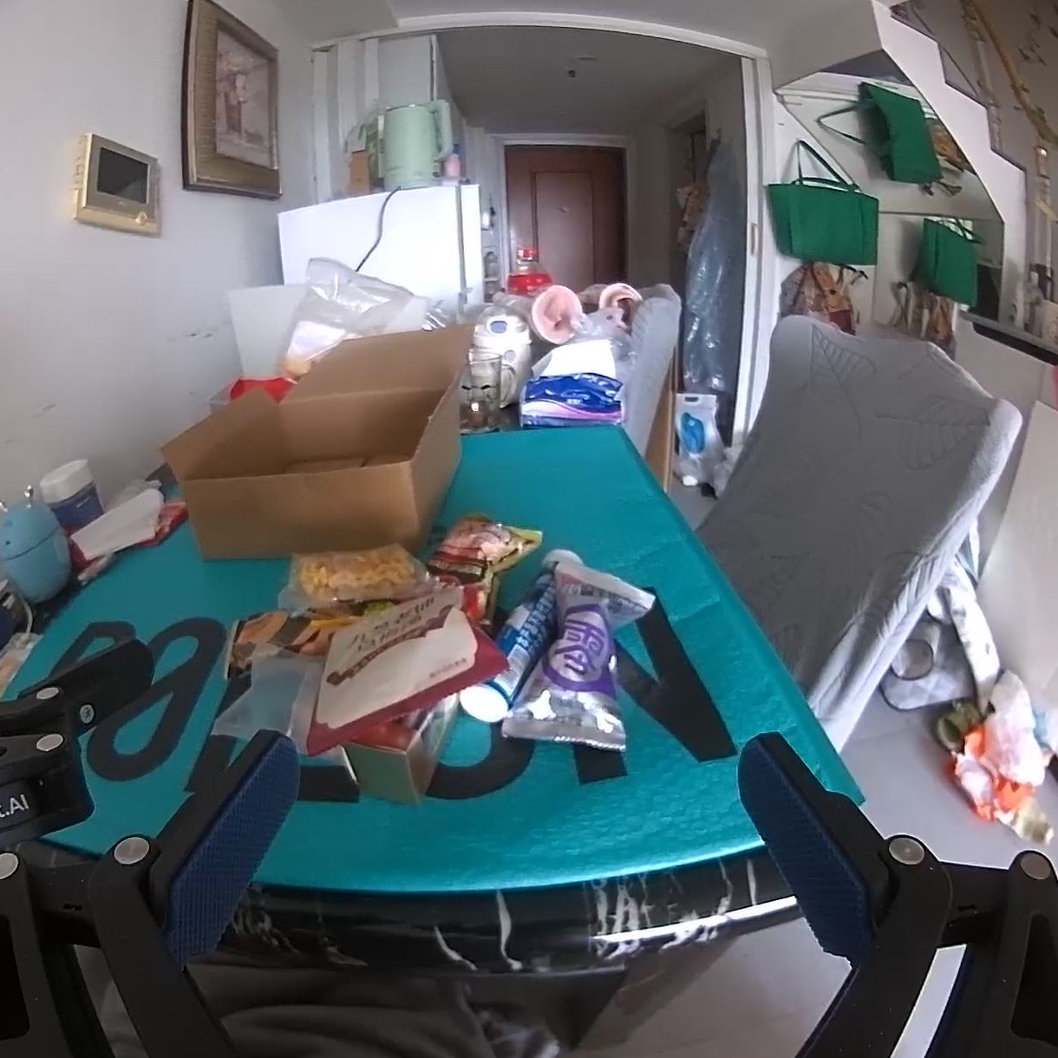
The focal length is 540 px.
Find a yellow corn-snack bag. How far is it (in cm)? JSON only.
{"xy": [354, 573], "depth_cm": 34.0}
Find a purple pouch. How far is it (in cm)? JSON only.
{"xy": [584, 654], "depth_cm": 29.1}
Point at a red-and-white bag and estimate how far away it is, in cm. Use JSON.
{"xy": [401, 662], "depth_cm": 23.5}
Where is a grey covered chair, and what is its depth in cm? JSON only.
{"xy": [861, 489], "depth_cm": 47.0}
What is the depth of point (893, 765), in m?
1.015
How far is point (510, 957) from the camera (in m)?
0.200
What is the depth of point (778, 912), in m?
0.199
